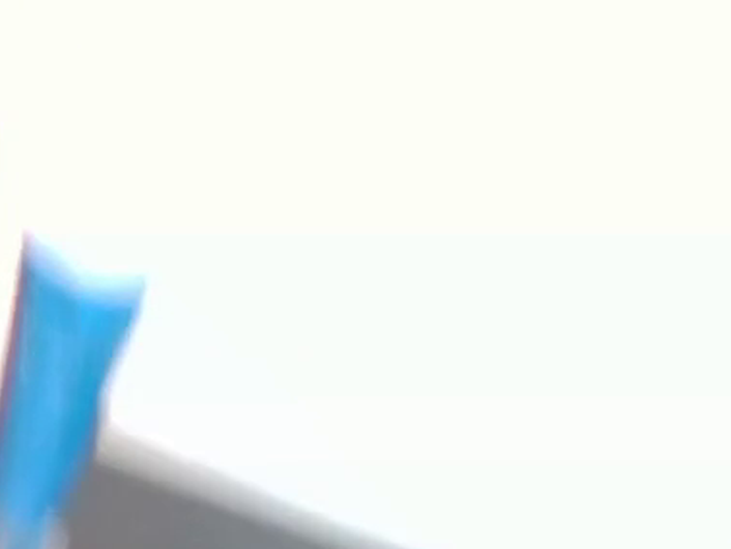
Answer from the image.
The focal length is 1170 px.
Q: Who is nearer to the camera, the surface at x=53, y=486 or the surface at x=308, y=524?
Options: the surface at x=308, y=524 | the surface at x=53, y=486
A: the surface at x=53, y=486
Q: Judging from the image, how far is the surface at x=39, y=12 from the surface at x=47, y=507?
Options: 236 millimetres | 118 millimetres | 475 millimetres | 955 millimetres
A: 236 millimetres
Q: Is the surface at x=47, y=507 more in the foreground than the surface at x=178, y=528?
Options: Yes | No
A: Yes
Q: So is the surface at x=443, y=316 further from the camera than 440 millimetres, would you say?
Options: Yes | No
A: Yes
